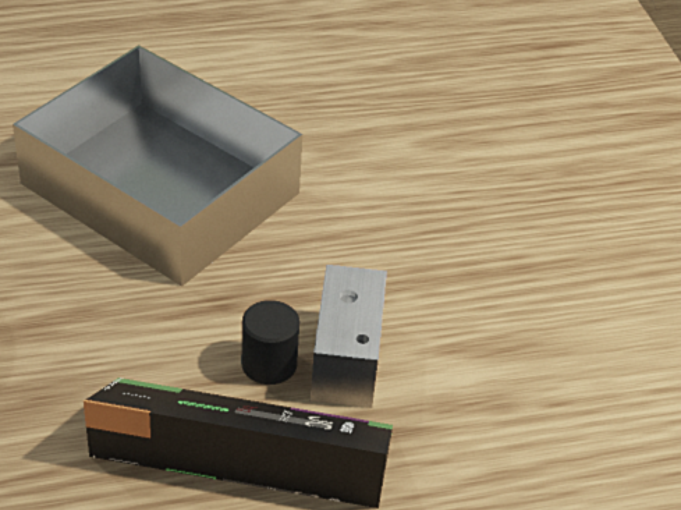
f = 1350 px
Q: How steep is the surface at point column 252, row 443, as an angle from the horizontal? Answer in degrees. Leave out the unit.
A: 90
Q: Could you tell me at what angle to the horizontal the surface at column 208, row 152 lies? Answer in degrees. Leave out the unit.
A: 1
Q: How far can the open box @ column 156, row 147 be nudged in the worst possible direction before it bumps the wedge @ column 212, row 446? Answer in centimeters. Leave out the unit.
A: 7.4
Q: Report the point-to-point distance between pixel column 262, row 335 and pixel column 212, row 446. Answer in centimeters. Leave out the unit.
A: 7.1
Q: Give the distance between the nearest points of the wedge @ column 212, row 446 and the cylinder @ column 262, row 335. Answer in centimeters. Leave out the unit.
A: 1.1
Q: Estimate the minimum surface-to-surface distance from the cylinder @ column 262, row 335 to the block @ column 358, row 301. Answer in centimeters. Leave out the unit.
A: 1.0
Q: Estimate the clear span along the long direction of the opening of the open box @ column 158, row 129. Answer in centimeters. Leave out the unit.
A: 13.2
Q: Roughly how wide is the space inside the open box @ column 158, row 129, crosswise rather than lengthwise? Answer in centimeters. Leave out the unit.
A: 10.5
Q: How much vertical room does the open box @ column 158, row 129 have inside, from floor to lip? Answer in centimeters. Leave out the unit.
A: 4.6
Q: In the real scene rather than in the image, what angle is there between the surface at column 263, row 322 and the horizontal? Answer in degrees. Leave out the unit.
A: 0
